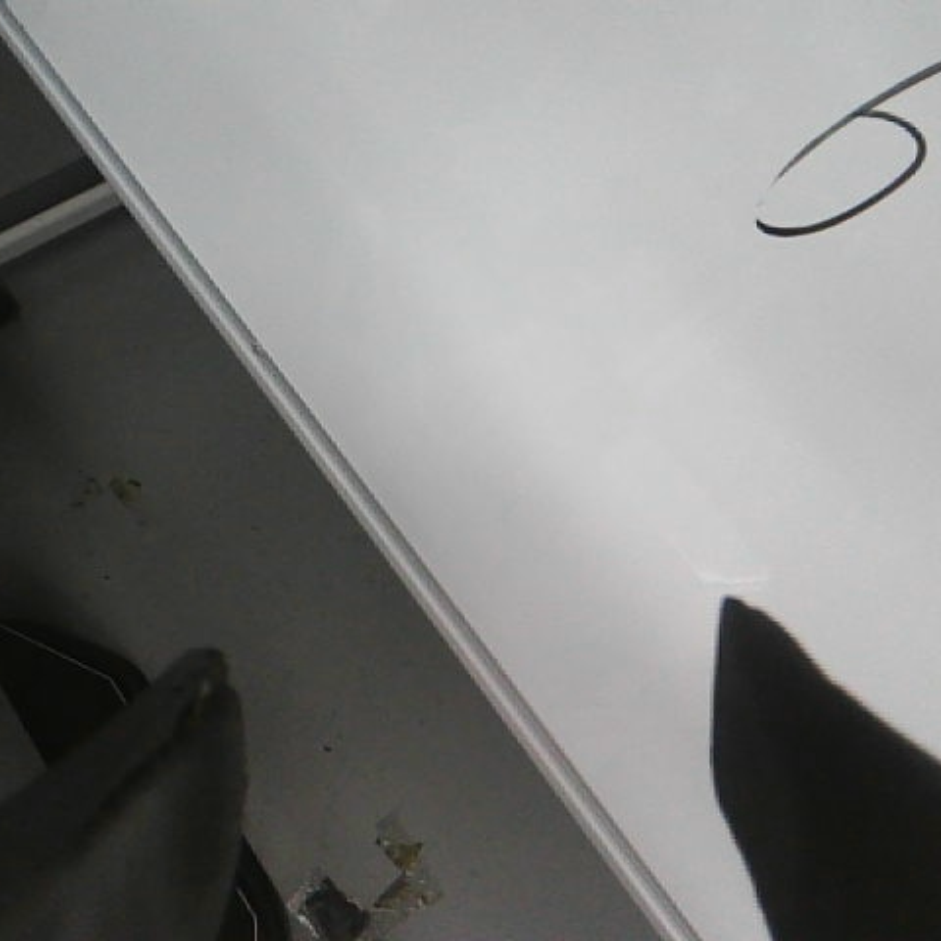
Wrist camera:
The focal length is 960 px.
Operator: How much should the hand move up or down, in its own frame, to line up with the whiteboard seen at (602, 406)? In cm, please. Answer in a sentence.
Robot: The gripper should go 4.3 cm down.
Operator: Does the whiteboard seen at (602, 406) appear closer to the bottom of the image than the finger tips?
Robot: No.
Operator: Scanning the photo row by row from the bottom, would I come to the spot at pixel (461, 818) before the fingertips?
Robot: Yes.
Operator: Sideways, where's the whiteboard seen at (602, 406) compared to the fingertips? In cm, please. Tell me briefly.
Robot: About 4.7 cm right.
